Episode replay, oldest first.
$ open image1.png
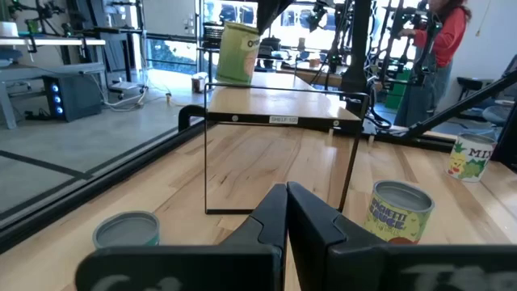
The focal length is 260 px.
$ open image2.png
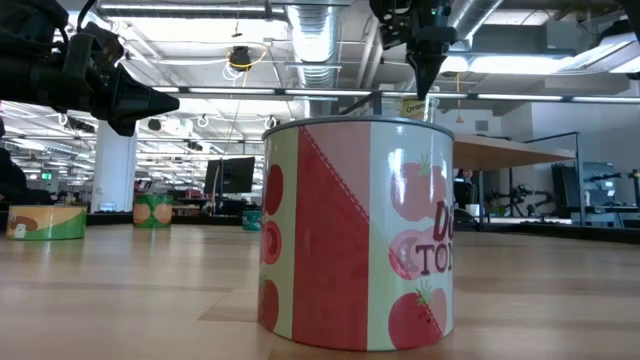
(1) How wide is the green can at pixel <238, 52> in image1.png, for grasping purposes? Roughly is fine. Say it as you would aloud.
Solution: six centimetres
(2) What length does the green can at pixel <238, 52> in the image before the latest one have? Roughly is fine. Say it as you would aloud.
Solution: ten centimetres
